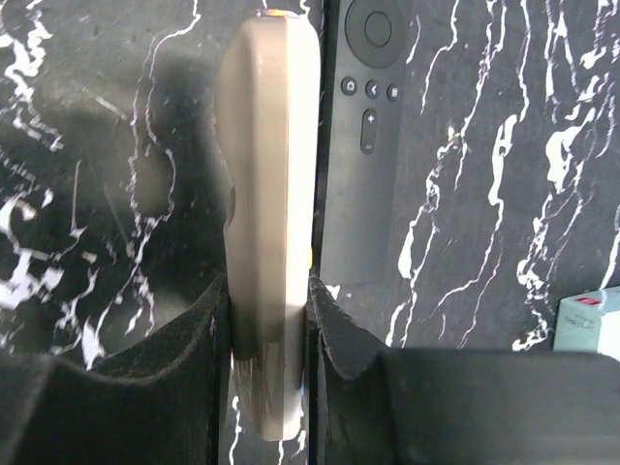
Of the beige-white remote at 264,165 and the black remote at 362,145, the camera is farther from the black remote.
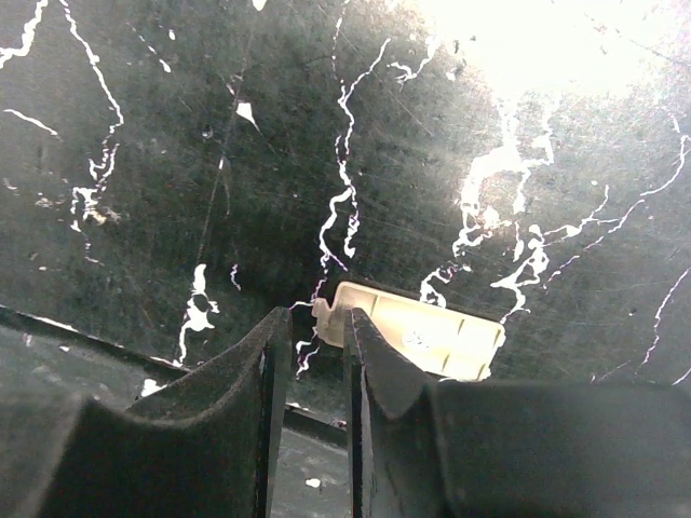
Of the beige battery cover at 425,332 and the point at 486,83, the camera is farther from the beige battery cover at 425,332.
